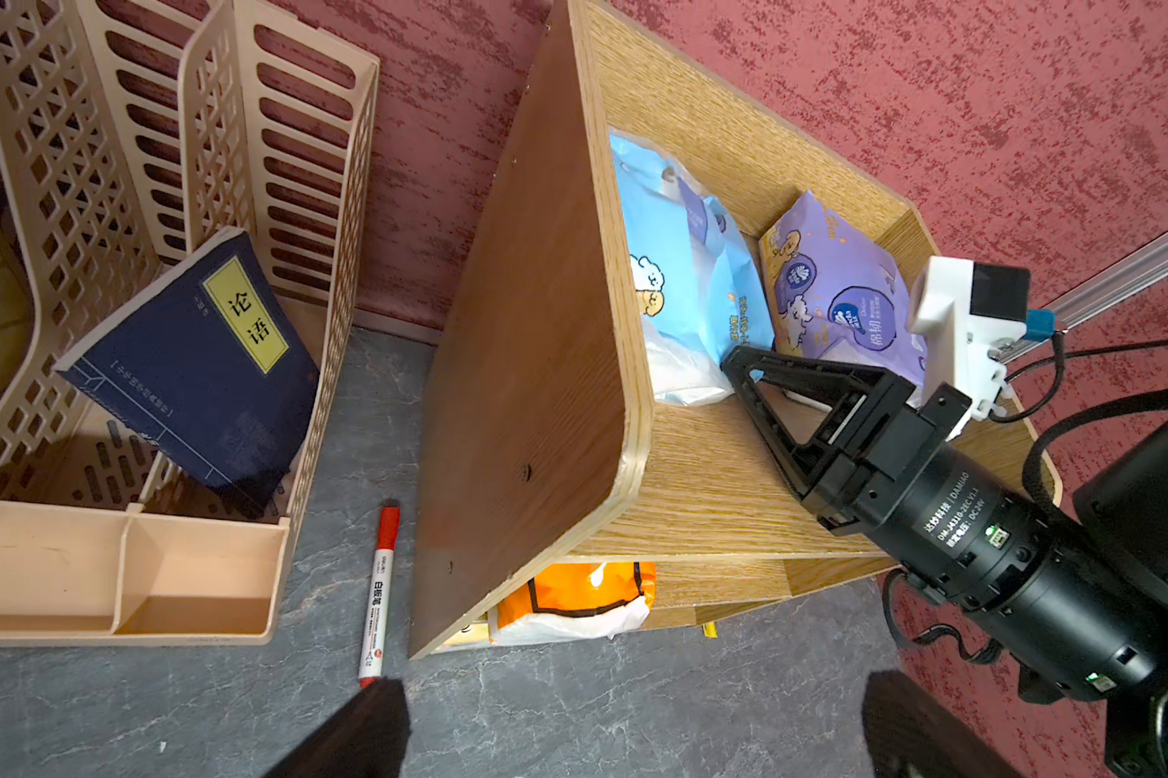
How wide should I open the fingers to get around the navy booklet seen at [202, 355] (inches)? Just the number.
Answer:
6.7
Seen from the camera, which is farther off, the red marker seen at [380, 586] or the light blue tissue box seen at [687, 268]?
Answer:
red marker
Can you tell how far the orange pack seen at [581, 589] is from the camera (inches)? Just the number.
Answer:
11.2
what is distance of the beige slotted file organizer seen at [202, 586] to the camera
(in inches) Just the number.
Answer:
14.7
